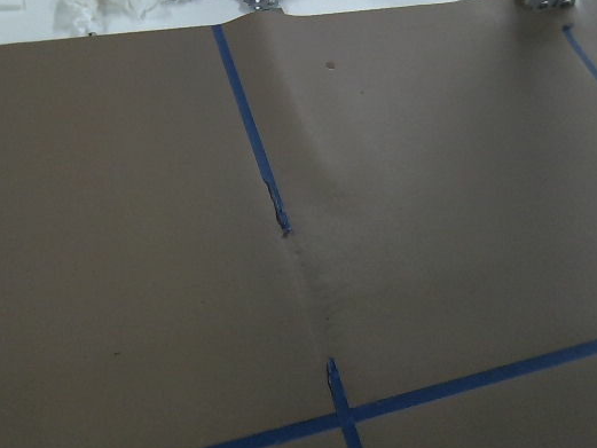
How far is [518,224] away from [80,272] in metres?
0.364

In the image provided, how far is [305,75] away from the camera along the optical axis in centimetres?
52.2

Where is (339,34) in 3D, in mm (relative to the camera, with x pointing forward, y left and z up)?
(557, -43, 196)

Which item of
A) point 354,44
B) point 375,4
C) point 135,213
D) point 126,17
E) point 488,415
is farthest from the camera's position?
point 375,4

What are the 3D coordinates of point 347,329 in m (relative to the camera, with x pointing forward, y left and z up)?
(0.400, -0.037, -0.079)

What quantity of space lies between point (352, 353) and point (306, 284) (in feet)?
0.203

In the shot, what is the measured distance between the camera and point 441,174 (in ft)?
1.597

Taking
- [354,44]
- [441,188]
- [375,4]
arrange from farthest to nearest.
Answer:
[375,4]
[354,44]
[441,188]

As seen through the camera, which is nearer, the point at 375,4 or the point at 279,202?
the point at 279,202

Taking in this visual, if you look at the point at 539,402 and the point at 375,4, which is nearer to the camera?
the point at 539,402

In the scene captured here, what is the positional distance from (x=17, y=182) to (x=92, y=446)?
0.707 feet

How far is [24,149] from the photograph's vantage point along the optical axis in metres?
0.433

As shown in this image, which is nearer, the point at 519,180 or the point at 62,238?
the point at 62,238

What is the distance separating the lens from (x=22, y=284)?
1.239 ft

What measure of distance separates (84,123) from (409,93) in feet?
1.008

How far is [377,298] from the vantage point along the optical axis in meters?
0.417

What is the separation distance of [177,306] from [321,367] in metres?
0.114

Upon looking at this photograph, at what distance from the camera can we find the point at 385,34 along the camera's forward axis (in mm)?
567

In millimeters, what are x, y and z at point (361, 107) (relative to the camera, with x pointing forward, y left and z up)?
(512, -60, 111)

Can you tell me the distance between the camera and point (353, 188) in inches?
18.27

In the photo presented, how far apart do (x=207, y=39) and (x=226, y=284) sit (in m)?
0.264

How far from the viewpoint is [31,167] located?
42.6cm

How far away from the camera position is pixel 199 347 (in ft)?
1.232
